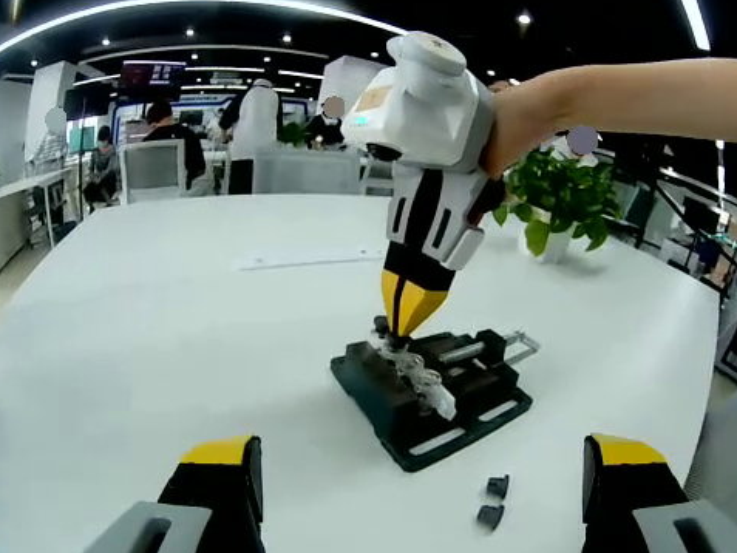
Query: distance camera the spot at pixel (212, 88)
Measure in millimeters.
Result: 4698
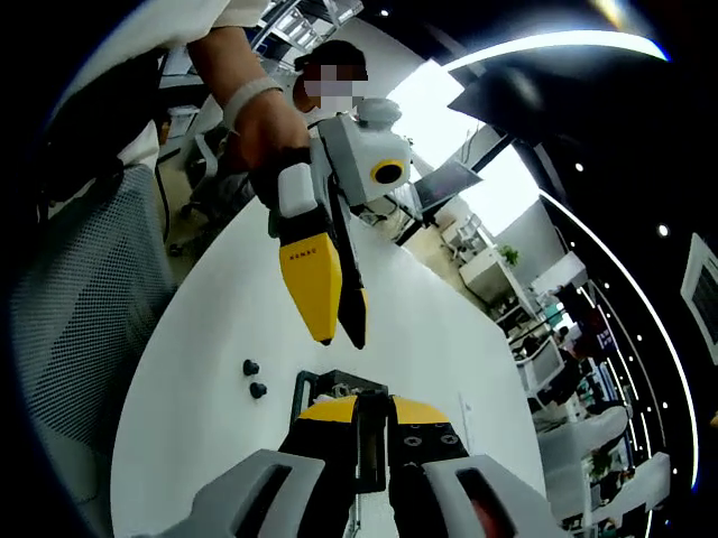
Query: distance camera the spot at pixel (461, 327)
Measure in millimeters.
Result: 706
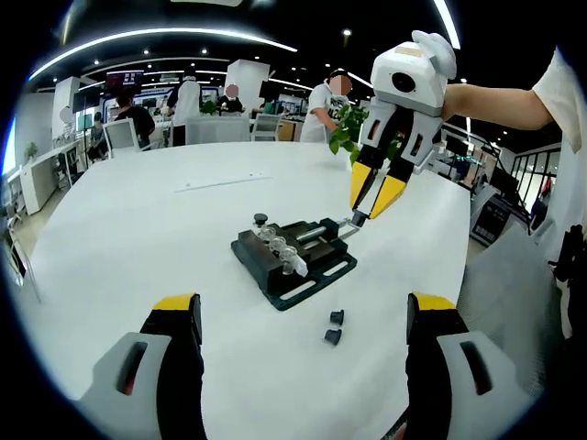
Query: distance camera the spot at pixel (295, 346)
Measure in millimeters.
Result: 164
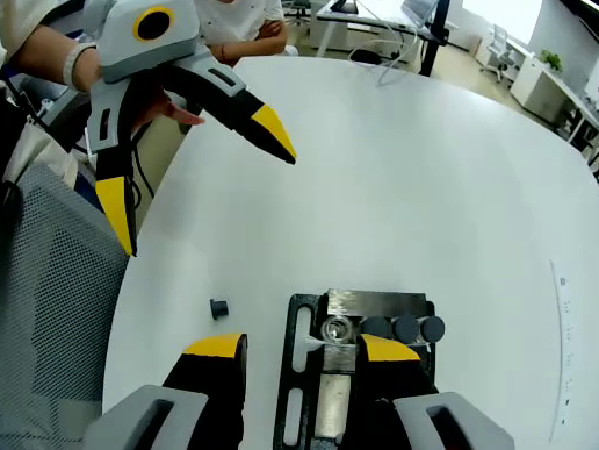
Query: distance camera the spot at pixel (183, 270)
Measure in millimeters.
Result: 219
